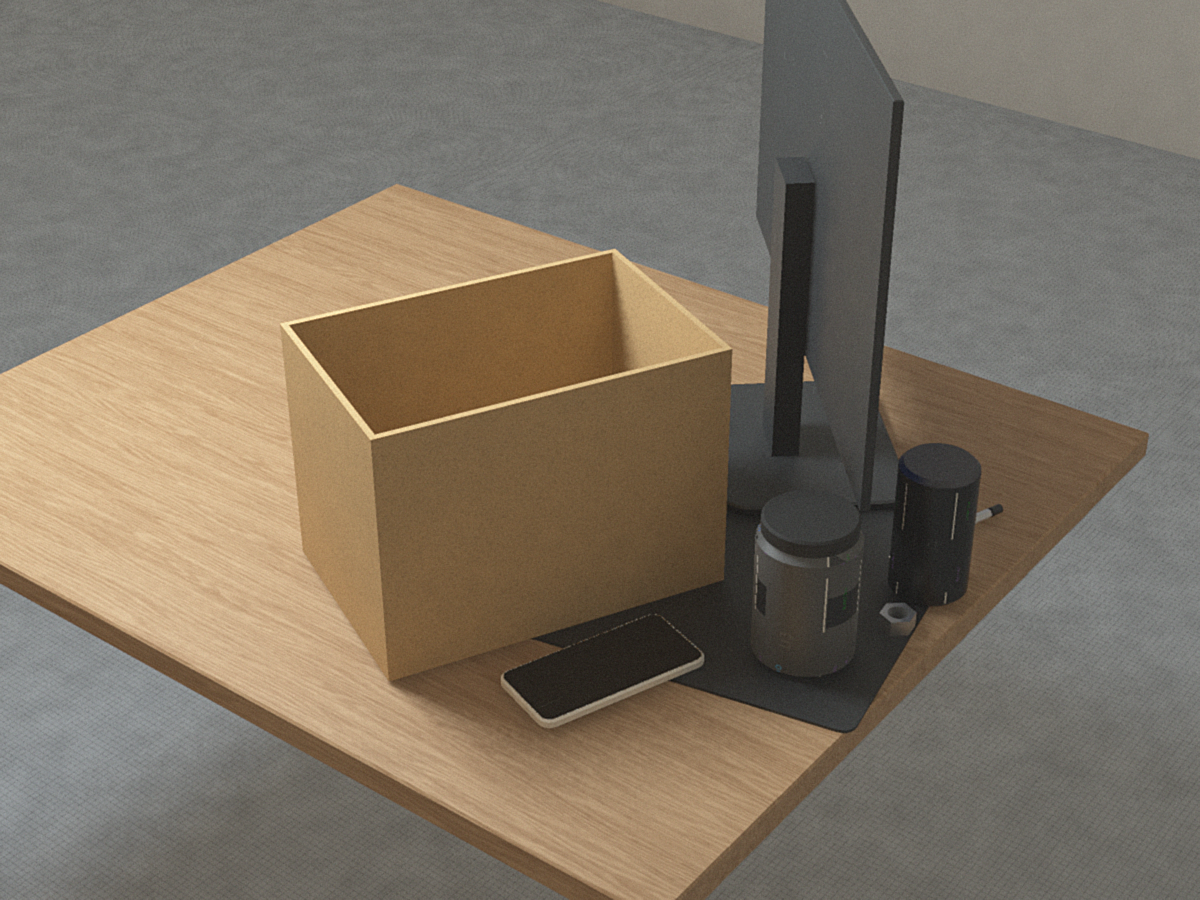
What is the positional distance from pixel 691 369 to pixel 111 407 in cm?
66.0

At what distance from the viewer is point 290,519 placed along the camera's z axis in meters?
1.71

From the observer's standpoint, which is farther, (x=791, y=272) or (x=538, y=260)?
(x=538, y=260)

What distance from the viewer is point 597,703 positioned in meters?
1.47

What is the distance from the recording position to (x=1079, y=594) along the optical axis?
112.06 inches

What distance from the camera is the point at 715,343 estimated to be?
152.0 centimetres

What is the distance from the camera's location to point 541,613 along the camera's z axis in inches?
60.92

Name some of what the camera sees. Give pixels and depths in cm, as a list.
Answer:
- can (933,524): 154.3 cm
- phone (601,670): 150.6 cm

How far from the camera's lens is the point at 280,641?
155.7cm

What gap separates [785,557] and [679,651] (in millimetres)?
130

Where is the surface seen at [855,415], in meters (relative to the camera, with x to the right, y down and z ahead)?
(0.199, -0.027, 1.511)

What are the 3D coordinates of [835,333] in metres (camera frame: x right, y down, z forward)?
(0.192, -0.095, 1.578)

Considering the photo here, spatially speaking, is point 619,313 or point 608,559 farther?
point 619,313

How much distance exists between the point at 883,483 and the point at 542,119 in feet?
9.26

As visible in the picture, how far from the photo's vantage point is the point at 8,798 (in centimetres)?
247.6

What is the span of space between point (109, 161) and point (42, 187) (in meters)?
0.18

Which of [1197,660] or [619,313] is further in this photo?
[1197,660]

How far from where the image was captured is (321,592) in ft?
5.29
